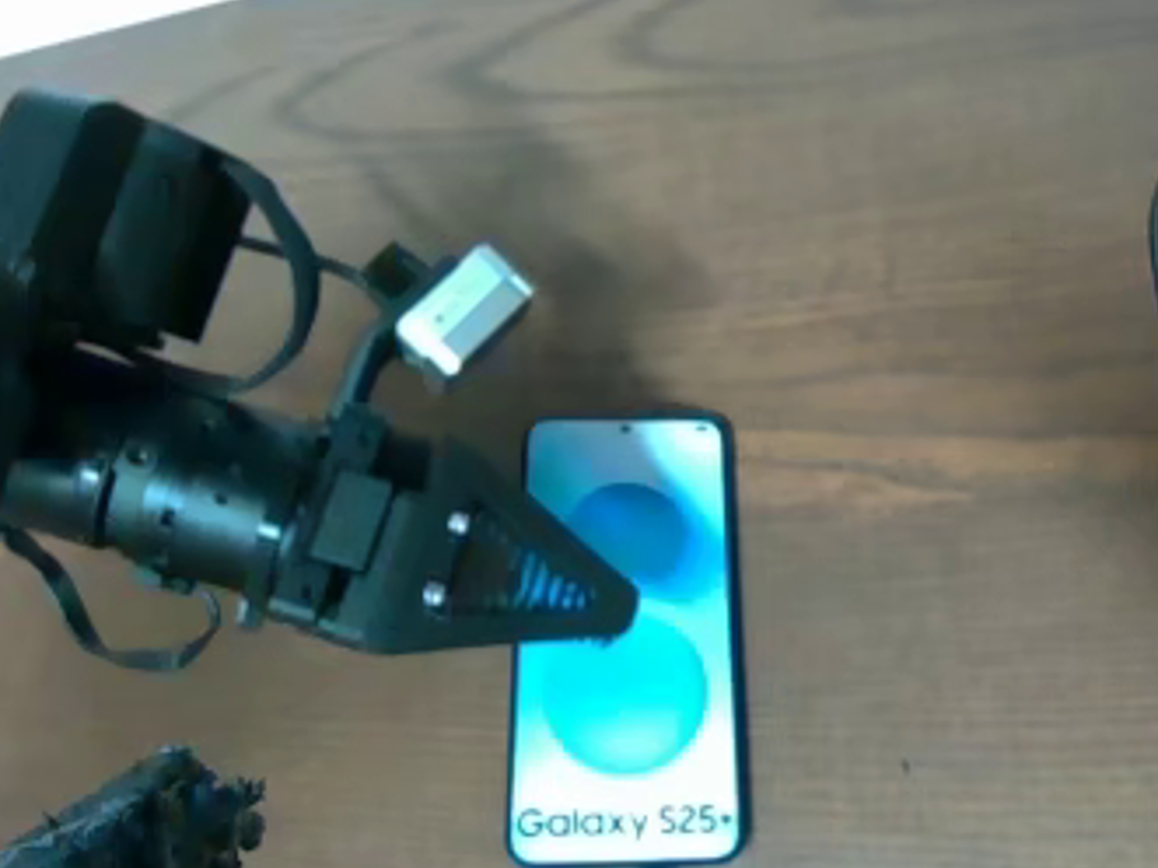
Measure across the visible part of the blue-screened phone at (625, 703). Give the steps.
True size: about 15.9 cm
Opposite edges: (618, 419), (630, 863)
Size in pixels = sqrt((630 - 618)^2 + (863 - 419)^2) = 444 px
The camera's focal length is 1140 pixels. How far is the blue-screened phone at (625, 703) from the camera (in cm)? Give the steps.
Distance = focal length * true size / size in pixels = 1140 * 15.9 / 444 = 40.8 cm
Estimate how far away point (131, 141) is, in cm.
29.6
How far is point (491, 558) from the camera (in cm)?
31.5
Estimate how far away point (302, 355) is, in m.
0.52
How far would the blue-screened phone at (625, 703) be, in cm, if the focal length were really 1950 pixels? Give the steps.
Distance = focal length * true size / size in pixels = 1950 * 15.9 / 444 = 69.8 cm
